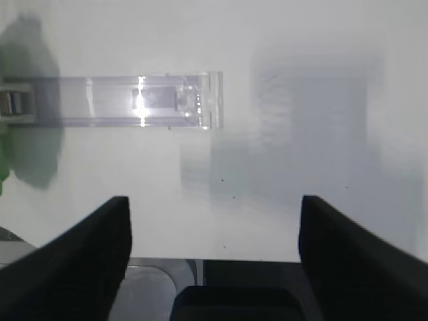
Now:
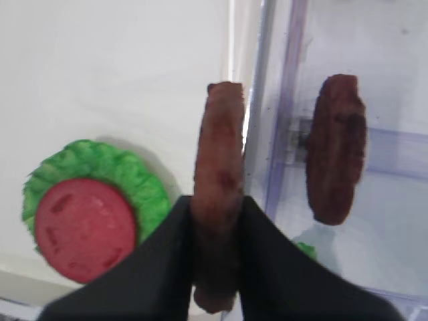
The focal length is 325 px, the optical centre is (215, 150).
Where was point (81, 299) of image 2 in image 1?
on the gripper
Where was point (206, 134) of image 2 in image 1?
moved
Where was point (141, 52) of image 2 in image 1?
out of view
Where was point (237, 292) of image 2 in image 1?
on the gripper
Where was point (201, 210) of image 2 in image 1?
moved
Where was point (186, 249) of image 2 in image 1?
on the gripper
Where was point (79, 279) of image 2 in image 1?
out of view
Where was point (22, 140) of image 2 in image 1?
out of view
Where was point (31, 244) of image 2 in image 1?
out of view
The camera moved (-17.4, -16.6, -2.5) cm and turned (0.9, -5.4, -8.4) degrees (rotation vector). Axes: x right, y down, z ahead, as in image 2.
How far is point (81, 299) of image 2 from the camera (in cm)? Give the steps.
In image 1: it moves with the camera, so can't triangulate
Estimated depth ≈ 5.8 cm
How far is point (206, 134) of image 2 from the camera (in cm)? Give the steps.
In image 1: it moved, so can't triangulate
Estimated depth ≈ 10.3 cm
